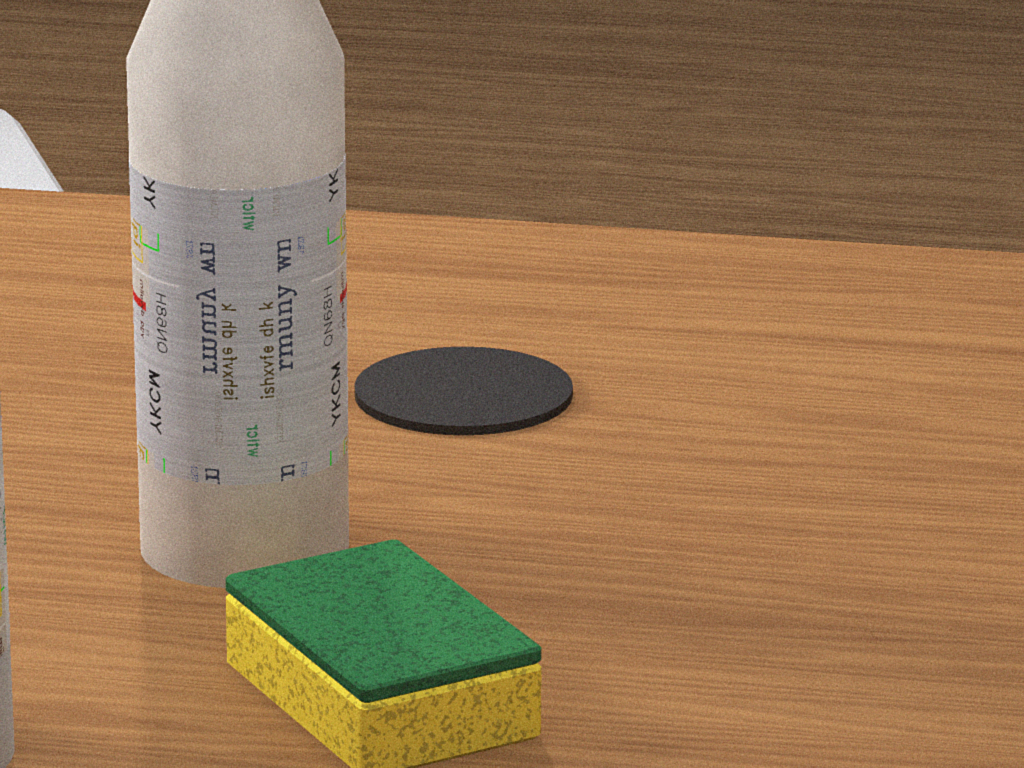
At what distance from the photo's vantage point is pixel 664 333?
181.6cm

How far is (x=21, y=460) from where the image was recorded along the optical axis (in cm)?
168.4

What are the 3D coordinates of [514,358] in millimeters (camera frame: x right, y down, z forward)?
(1, -10, 1777)

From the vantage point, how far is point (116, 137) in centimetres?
428.6

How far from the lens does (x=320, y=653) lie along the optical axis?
1442 millimetres

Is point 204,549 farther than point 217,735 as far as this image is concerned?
Yes

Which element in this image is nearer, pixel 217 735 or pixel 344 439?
pixel 217 735

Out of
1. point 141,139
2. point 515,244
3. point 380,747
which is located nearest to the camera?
point 380,747

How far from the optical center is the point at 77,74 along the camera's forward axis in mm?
4477

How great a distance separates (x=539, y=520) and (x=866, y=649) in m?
0.159

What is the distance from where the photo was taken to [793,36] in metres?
4.612

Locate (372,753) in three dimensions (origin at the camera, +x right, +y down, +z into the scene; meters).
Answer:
(-0.045, 0.120, 1.427)

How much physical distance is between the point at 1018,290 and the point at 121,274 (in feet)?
1.250

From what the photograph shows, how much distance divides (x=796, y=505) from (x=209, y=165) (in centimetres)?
27.5

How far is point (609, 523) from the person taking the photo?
1.630 metres

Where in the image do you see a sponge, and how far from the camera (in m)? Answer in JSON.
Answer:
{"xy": [383, 657], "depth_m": 1.439}

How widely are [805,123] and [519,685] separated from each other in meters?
2.925

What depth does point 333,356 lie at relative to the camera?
1.563 meters
